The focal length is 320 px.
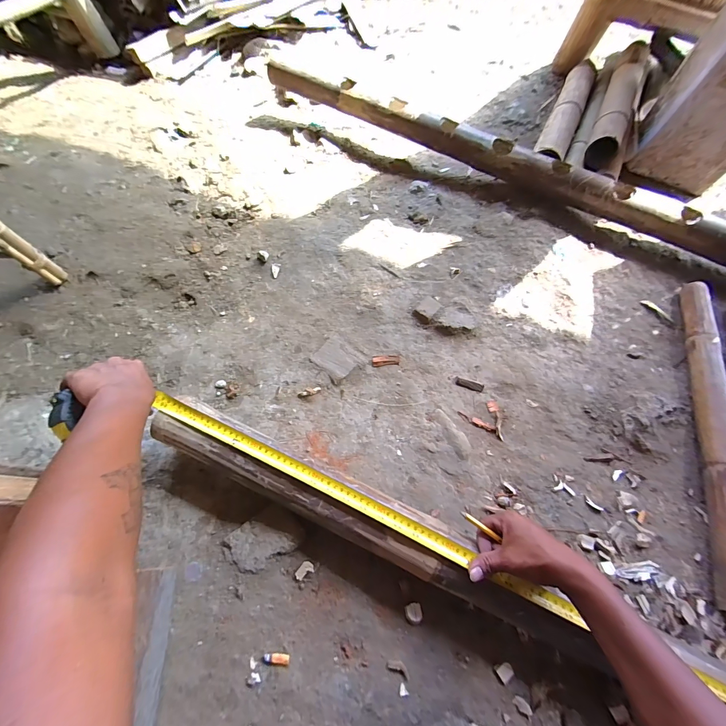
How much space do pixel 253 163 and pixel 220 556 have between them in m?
0.969

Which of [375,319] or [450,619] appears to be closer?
[450,619]

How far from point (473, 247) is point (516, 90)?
79.9 centimetres

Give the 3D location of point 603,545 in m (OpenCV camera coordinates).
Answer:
(0.379, 0.288, 0.505)

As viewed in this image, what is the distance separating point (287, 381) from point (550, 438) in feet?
1.654

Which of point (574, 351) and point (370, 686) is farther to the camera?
point (574, 351)

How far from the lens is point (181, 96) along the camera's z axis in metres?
1.071

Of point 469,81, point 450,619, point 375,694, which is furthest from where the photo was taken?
point 469,81

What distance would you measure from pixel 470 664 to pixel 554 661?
0.119 meters

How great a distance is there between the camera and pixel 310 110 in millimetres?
1054

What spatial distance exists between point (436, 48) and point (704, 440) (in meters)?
1.637

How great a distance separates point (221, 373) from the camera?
62.9cm

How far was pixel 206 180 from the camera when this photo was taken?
0.845 m

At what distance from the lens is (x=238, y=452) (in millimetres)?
456

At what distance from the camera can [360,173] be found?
923 mm

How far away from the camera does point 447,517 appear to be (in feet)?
1.668

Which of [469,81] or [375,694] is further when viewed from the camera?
[469,81]

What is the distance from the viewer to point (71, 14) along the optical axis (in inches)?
40.58

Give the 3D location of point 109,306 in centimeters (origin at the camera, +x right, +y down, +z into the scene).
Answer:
(-52.6, -11.7, 66.6)

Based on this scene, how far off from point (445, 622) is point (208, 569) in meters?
0.350

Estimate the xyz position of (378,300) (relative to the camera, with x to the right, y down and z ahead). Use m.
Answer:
(0.034, -0.135, 0.690)

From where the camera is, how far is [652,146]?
3.014ft

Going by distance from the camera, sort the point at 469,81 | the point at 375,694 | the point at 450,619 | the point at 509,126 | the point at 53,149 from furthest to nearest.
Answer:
the point at 469,81 → the point at 509,126 → the point at 53,149 → the point at 450,619 → the point at 375,694
